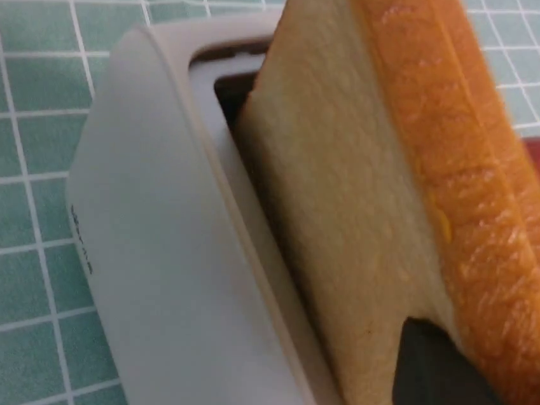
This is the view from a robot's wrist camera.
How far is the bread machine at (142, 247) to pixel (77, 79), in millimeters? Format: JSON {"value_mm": 194}
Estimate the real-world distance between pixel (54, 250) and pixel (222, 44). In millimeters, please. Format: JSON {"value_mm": 175}
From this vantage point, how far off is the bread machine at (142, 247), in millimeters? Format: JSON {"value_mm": 211}
